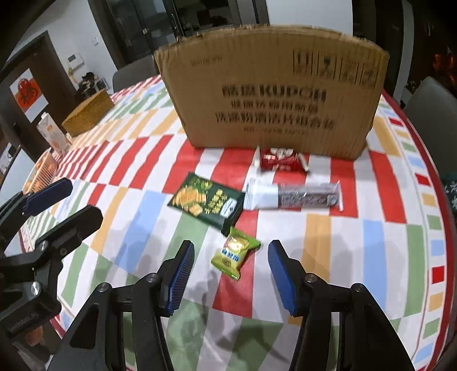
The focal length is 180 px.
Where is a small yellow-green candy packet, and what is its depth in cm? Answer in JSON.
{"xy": [235, 253], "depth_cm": 14.7}
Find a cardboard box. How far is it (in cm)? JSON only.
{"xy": [274, 94], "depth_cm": 14.4}
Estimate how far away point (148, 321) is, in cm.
4.9
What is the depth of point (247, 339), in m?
0.115
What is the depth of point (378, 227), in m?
0.139
